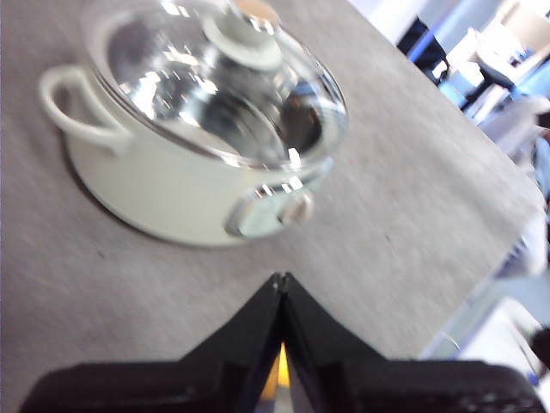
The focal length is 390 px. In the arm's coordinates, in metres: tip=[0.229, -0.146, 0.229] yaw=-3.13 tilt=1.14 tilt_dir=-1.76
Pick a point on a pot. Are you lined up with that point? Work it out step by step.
Pot: at (163, 185)
Where the gripper would land if lowered vertically: below the picture
Offset right in the picture ≈ -0.045 m
Offset up in the picture ≈ 0.148 m
Picture right, in the arm's axes = (cos(yaw), sin(yaw)) = (cos(-3.13), sin(-3.13)) = (-1.000, -0.012)
Picture up, in the arm's axes = (-sin(yaw), cos(yaw)) = (0.012, -1.000)
Move = offset right × picture right + offset up × picture up = -0.045 × (-1.000, -0.012) + 0.148 × (0.012, -1.000) = (0.047, -0.147) m
Target = tip + move = (0.229, -0.146) + (0.047, -0.147) = (0.276, -0.293) m
Length of the move = √(0.047² + (-0.147)²) = 0.154 m
Lined up (within 0.02 m)? 0.154 ≥ 0.02, so no
